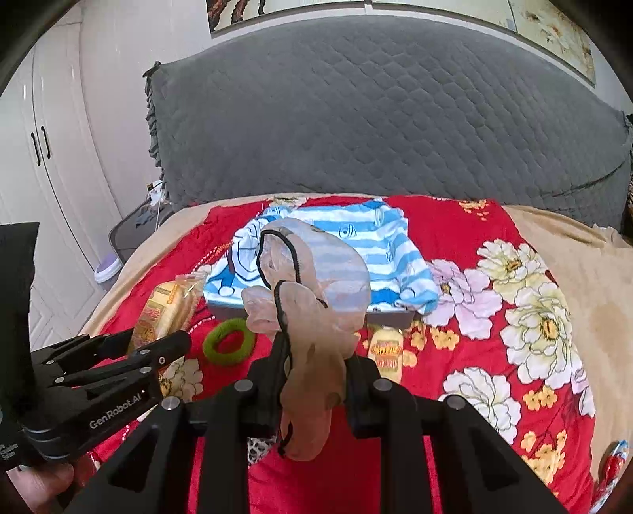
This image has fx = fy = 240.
> So how far is the sheer pouch at (317, 316) from pixel (196, 204)?
[a] 33.4 inches [b] 13.7 inches [c] 21.4 inches [d] 8.8 inches
[a]
> So how far is pixel (180, 219) from pixel (357, 418)?
[a] 64.9 inches [b] 15.0 inches [c] 31.2 inches
[c]
> So how far is pixel (366, 179) from pixel (451, 364)?
[a] 8.6 inches [b] 5.4 inches [c] 13.8 inches [d] 22.1 inches
[d]
> So how far is pixel (232, 112) from pixel (263, 428)?
[a] 65.1 inches [b] 31.2 inches
[b]
> Checking: how far is the sheer pouch at (317, 316) from my camera right now?
[a] 2.5 inches [b] 4.2 inches
[b]
> Which has the larger distance to the camera, pixel (451, 364) or pixel (196, 204)?
[a] pixel (451, 364) [b] pixel (196, 204)
[b]
